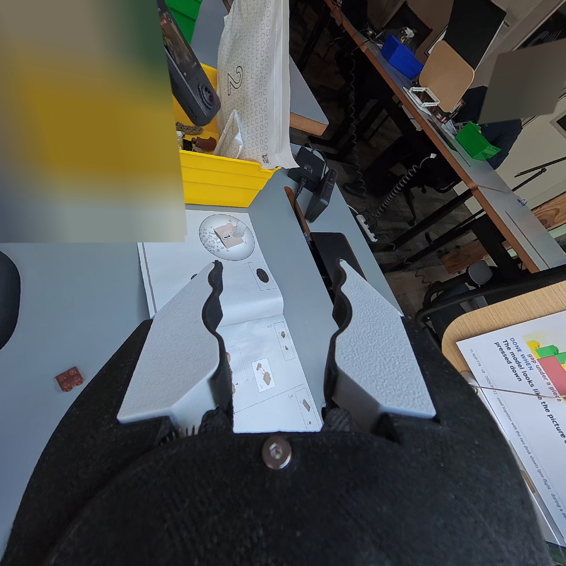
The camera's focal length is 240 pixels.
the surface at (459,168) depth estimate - 51.6 inches
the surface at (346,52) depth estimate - 73.1 inches
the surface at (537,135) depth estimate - 122.1 inches
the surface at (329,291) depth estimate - 17.7 inches
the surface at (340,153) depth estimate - 92.7 inches
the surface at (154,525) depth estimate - 1.6 inches
